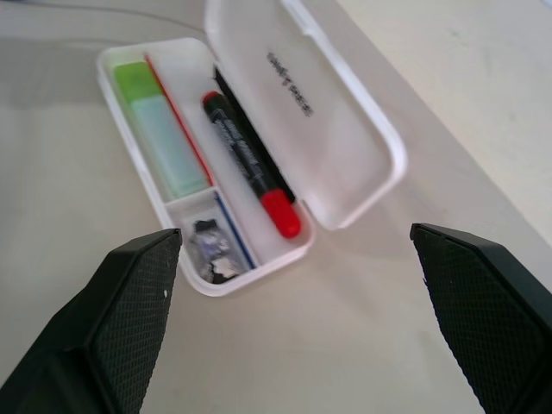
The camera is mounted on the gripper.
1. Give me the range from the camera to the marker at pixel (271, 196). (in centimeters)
approx. 24.1cm
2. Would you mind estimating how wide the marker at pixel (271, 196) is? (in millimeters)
approx. 16mm
